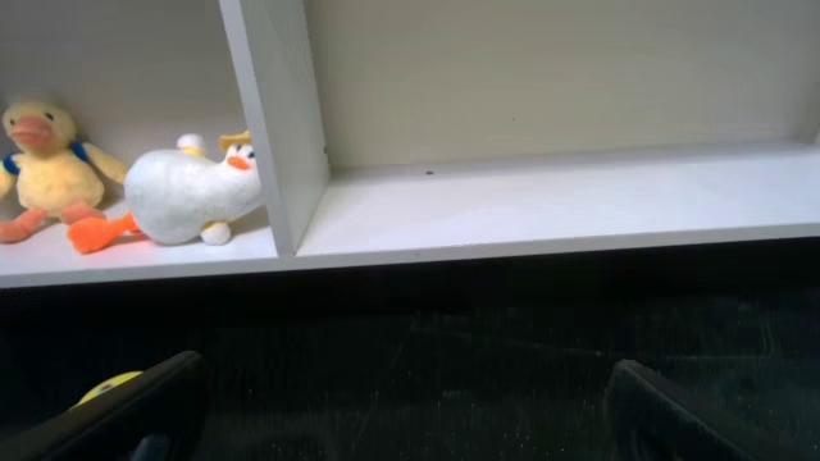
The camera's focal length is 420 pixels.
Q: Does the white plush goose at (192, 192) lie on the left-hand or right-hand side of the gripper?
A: I'm going with left.
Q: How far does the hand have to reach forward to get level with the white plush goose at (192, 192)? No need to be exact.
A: Close to 22 cm.
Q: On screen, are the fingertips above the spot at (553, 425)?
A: Yes.
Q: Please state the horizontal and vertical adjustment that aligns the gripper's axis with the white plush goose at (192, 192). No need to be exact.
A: The gripper should go 17 cm left and 5 cm down.
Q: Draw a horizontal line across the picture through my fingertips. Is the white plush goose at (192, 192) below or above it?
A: In the picture, the white plush goose at (192, 192) is above the fingertips.
